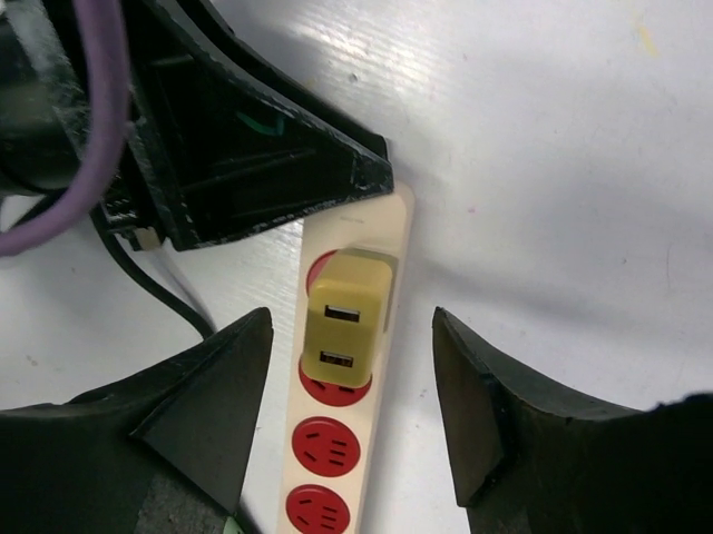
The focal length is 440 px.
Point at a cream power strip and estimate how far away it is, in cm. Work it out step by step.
Pixel: (332, 417)
Opposite edges: (293, 351), (386, 365)
Span in the image = sqrt((386 - 293)^2 + (365 - 351)^2) = 94 px
True span ≈ 4.6 cm
Depth = focal length * true span / span in the image = 440 * 4.6 / 94 = 21.5 cm
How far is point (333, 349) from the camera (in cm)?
16.9
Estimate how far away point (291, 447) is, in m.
0.233
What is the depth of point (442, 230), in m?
0.214
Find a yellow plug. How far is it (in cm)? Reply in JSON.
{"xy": [350, 294], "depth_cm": 16.2}
